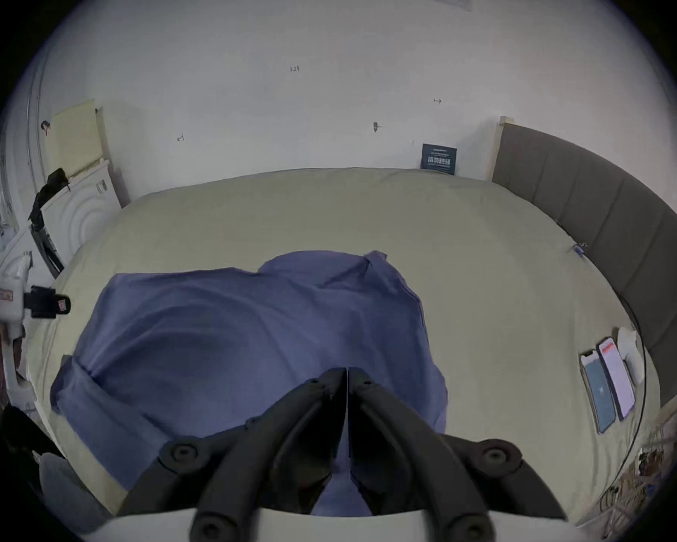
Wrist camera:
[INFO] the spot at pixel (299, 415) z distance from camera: 6.3 cm
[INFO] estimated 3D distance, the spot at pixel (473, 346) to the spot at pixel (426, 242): 21.9 cm
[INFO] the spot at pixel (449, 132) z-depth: 75.4 cm
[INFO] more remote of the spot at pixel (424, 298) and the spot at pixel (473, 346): the spot at pixel (424, 298)
